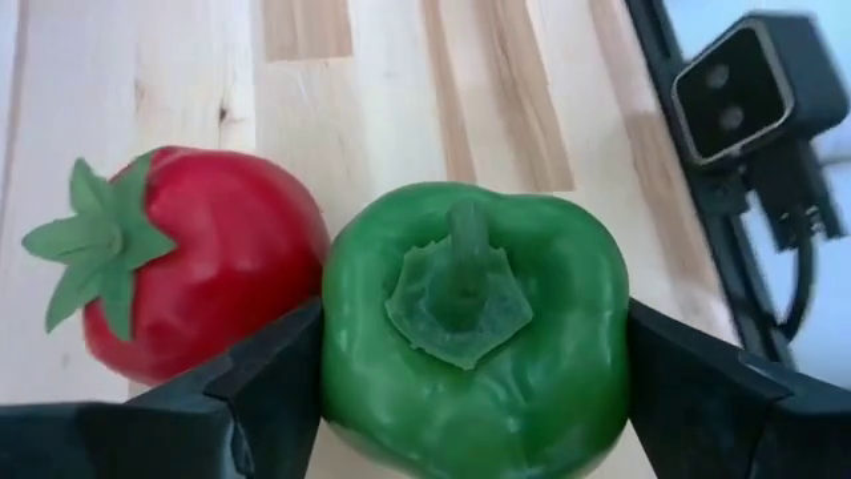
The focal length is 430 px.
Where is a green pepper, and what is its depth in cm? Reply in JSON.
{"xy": [475, 326], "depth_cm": 8.5}
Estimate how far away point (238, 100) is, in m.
0.178
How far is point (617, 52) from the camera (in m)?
0.210
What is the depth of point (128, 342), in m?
0.095
